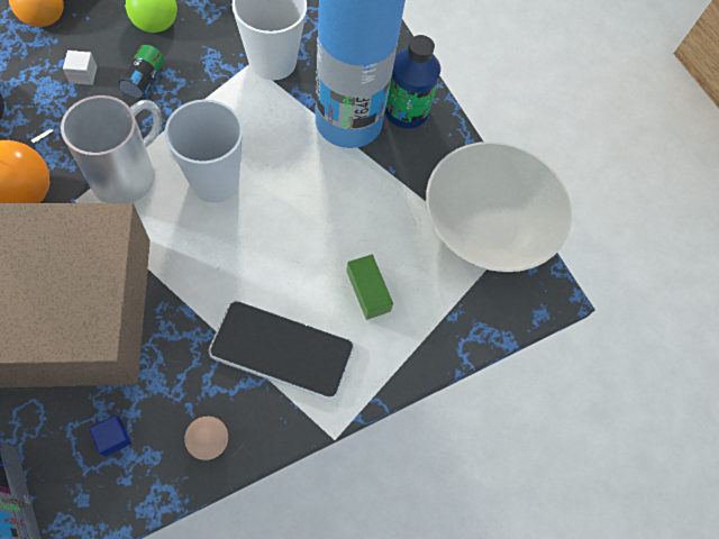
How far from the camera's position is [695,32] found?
188.6cm

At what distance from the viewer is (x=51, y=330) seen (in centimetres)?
64.5

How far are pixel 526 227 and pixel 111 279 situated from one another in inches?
18.95

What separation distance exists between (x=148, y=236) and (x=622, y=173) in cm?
140.6

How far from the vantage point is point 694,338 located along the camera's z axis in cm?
162.8

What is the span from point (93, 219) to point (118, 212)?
0.025 meters

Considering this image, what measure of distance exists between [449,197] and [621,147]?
1.200 meters

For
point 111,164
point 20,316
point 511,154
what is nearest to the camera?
point 20,316

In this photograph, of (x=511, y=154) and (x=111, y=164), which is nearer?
(x=111, y=164)

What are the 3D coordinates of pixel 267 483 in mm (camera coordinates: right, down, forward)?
(-191, 448, 1415)

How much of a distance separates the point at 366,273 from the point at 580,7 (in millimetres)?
1640

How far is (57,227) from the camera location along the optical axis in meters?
0.688

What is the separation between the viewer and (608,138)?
184.8 cm

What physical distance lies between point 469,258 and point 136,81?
1.523 feet

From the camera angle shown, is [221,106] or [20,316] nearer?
[20,316]

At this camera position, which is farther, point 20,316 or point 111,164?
point 111,164

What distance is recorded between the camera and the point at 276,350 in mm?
739

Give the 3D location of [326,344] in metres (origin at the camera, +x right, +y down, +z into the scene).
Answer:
(-0.037, 0.082, 0.747)

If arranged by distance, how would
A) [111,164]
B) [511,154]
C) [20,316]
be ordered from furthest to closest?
[511,154] → [111,164] → [20,316]

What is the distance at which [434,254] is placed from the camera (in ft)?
2.662

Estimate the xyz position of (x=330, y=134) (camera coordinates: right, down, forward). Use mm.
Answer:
(-36, -169, 847)

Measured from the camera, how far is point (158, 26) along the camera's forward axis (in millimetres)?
884

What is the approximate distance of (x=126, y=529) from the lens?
66.3cm
